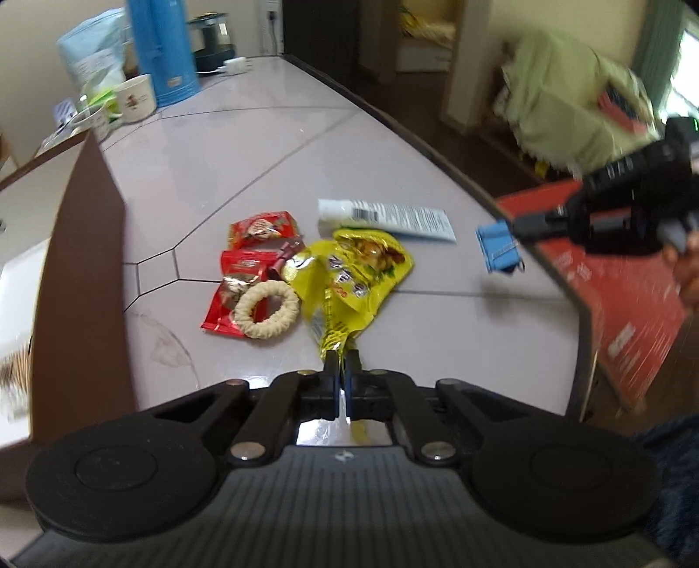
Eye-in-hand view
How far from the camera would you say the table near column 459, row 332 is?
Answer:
about 25.7 cm
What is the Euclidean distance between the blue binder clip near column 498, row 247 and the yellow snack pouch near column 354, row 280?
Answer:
about 11.7 cm
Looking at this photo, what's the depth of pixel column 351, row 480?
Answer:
about 5.3 cm
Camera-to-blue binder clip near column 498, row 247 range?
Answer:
about 22.1 cm
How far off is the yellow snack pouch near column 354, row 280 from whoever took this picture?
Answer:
about 26.6 cm
